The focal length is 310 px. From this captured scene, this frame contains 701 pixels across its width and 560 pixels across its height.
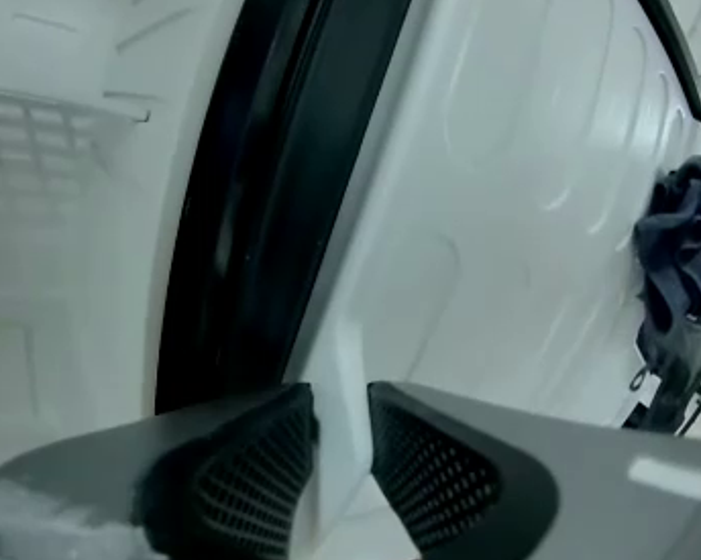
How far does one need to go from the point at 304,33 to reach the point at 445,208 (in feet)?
0.270

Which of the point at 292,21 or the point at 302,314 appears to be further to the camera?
the point at 302,314

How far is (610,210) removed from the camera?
0.164 metres

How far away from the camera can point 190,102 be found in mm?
95

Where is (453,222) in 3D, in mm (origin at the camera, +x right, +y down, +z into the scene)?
(43, -23, 124)

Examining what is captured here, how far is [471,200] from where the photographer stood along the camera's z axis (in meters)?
0.122

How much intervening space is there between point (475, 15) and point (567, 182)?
98mm

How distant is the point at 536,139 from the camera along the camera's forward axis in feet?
0.396

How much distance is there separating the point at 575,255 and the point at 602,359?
0.539ft

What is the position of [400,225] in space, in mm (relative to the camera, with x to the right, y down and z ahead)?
(19, -21, 115)

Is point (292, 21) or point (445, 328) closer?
point (292, 21)

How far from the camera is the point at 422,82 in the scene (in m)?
0.081

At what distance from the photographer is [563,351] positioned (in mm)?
211

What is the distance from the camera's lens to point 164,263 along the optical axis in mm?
119

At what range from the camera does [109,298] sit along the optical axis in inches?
5.57

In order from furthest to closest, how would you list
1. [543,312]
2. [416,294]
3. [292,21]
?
[543,312]
[416,294]
[292,21]

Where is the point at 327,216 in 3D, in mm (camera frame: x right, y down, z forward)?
(-7, -20, 95)

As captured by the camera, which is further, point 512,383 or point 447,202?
point 512,383

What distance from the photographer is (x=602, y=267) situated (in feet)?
0.608

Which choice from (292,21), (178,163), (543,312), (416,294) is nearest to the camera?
(292,21)

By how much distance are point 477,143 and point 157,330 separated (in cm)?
16.4

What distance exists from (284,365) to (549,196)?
14.9cm

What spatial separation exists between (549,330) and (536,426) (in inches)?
6.06
